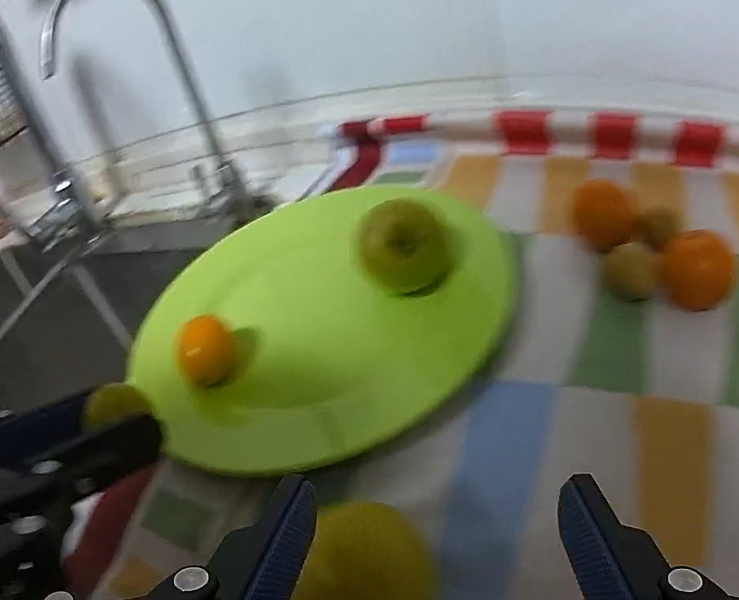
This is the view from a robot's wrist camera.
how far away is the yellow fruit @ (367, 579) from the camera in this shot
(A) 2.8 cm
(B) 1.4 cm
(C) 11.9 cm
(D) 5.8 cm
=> C
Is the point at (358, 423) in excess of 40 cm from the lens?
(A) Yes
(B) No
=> B
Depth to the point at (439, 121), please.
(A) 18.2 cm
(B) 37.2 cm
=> B
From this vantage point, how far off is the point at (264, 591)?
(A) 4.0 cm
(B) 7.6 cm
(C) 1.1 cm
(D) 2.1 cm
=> B
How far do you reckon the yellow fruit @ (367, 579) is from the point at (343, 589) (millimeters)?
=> 7 mm
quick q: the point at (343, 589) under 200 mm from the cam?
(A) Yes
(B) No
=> A
